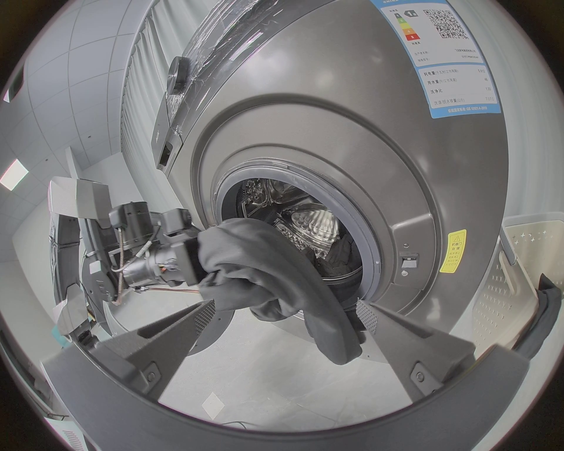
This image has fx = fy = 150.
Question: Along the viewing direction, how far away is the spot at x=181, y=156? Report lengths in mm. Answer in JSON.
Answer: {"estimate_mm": 246}

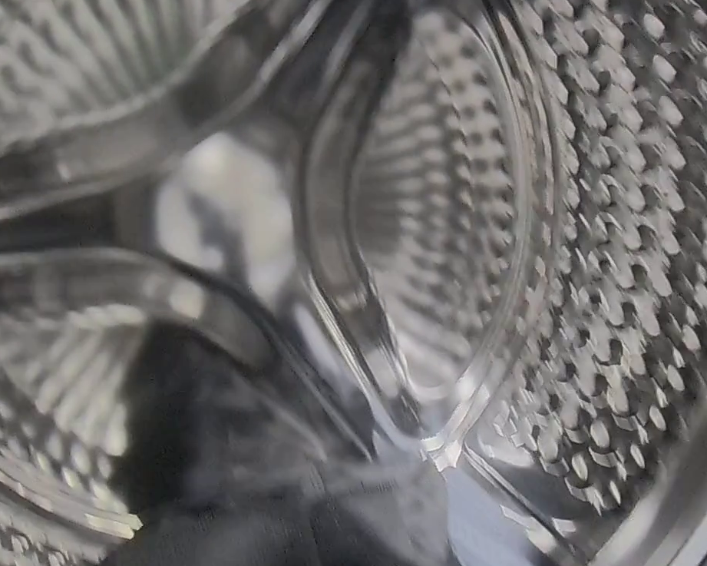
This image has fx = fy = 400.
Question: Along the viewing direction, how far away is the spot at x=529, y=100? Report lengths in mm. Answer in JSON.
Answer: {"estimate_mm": 285}

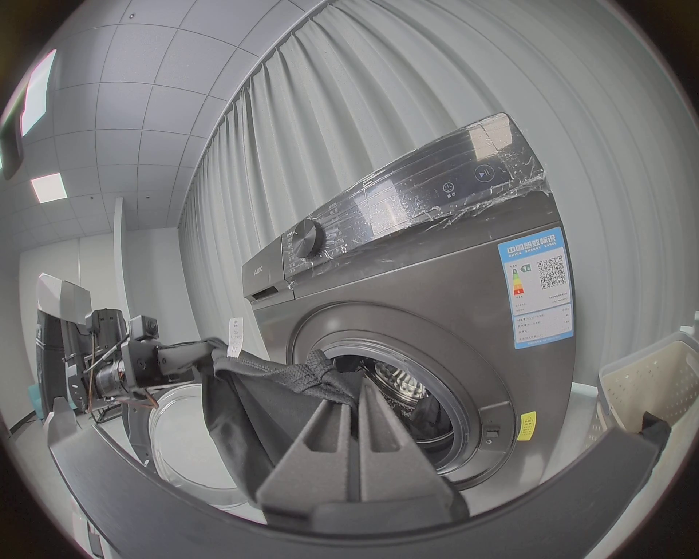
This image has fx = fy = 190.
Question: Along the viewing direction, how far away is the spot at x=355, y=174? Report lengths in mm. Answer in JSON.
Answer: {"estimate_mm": 776}

